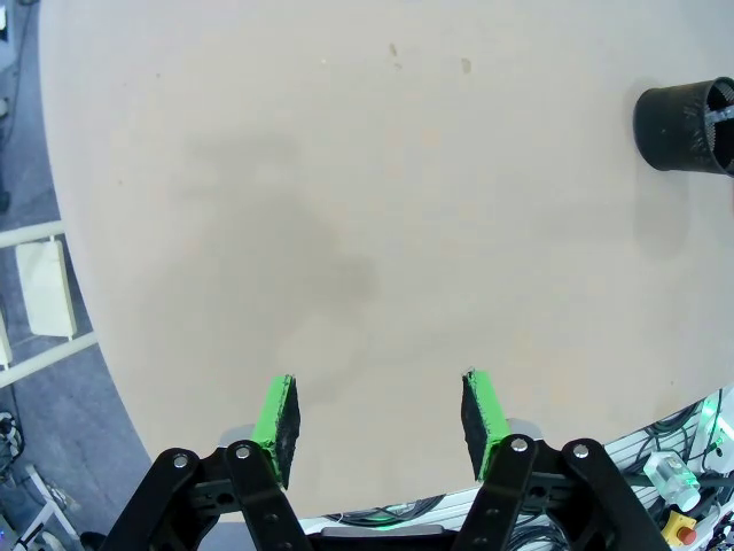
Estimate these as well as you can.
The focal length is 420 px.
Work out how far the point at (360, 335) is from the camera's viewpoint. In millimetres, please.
345
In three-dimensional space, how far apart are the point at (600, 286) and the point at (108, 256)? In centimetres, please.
44.5
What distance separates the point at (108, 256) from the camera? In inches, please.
12.4
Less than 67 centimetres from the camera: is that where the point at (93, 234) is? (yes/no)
yes
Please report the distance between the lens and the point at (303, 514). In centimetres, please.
40.0
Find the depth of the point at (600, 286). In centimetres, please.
34.5
